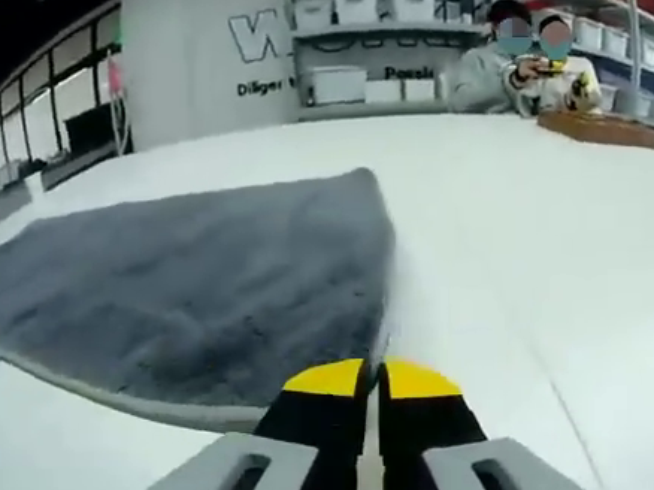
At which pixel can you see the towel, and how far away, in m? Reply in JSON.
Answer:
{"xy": [181, 286], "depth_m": 0.212}

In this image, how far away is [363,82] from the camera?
6.815 ft

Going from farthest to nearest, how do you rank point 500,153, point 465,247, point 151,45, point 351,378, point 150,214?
1. point 151,45
2. point 500,153
3. point 150,214
4. point 465,247
5. point 351,378

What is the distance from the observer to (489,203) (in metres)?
0.302

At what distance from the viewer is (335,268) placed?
0.218m

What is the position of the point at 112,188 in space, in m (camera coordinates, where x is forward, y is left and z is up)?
(0.581, 0.484, 0.111)

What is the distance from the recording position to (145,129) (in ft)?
8.228

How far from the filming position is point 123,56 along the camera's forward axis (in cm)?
213.0

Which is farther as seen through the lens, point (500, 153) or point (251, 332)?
point (500, 153)

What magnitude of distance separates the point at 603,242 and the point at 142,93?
3238 millimetres

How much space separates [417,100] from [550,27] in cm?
110.7

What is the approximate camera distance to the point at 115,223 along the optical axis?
1.207 ft

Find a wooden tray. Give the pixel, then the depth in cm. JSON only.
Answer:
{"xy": [599, 127], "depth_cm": 50.6}

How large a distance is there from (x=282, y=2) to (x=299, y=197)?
2662mm

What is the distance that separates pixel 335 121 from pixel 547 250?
0.878 m

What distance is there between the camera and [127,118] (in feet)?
7.760

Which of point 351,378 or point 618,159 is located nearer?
point 351,378

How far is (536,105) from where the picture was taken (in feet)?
3.614

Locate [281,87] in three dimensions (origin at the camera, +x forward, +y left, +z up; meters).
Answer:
(2.468, 0.422, 1.341)
